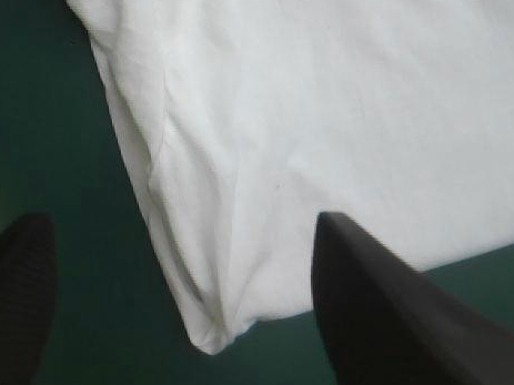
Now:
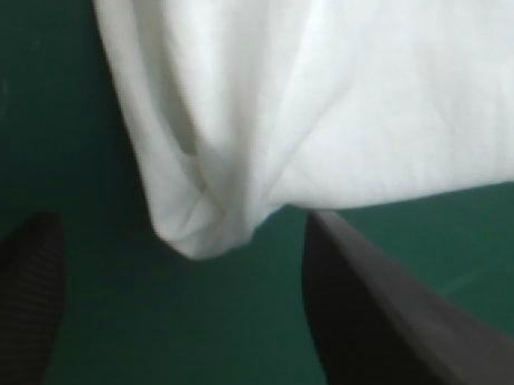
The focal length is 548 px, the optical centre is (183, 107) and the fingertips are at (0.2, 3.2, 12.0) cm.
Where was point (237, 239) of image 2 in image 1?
[227, 339]
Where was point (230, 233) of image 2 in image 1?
[224, 337]
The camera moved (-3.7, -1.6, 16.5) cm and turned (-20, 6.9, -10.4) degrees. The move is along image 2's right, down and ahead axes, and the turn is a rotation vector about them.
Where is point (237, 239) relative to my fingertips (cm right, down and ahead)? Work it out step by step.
Same point in image 1: (227, 339)
Lens distortion: small
With the camera's turn undone = (227, 339) rotated by (20, -6.9, 10.4) degrees = (137, 134)
Shift in y = 134 - 239 = -105 px
Pixels from centre = 134 - 107 = 27 px
Depth = (focal length * move down - pixels from centre * move ahead) / shift = (548 * (-1.6) - 27 * 16.5) / (-105) = (-876.8 - 445.5) / (-105) = -1322.3 / (-105) = 12.6 cm
Right of the camera = (x - centre x) * depth / focal length = (237 - 183) * 12.6 / 548 = 1.2 cm
Down from the camera = (y - centre y) * depth / focal length = (239 - 107) * 12.6 / 548 = 3.0 cm
Offset = (right, down, depth) - fingertips = (1.2, 3.0, 12.6) - (0.2, 3.2, 12.0) = (1.0, -0.2, 0.6) cm
Would the fingertips close on that exact spot? maybe
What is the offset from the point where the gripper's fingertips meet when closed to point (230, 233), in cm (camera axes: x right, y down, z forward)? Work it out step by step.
Same point in image 1: (224, 337)
Lens distortion: small
With the camera's turn undone = (224, 337) rotated by (20, -6.9, 10.4) degrees = (135, 132)
Shift in y = 132 - 233 = -101 px
Pixels from centre = 132 - 107 = 25 px
Depth = (focal length * move down - pixels from centre * move ahead) / shift = (548 * (-1.6) - 25 * 16.5) / (-101) = (-876.8 - 412.5) / (-101) = -1289.3 / (-101) = 12.8 cm
Right of the camera = (x - centre x) * depth / focal length = (230 - 183) * 12.8 / 548 = 1.1 cm
Down from the camera = (y - centre y) * depth / focal length = (233 - 107) * 12.8 / 548 = 2.9 cm
Offset = (right, down, depth) - fingertips = (1.1, 2.9, 12.8) - (0.2, 3.2, 12.0) = (0.9, -0.3, 0.8) cm
Would the fingertips close on that exact spot? maybe
